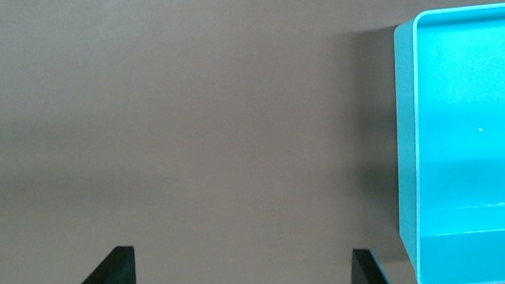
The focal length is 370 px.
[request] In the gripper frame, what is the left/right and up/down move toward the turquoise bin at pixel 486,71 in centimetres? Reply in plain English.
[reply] To face the turquoise bin at pixel 486,71 head-on, the hand should translate 29.6 cm to the right and 8.8 cm up.
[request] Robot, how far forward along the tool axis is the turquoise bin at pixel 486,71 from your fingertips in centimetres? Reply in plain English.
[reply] The forward offset of the turquoise bin at pixel 486,71 from the gripper's fingertips along the gripper's pointing direction is 32.7 cm.
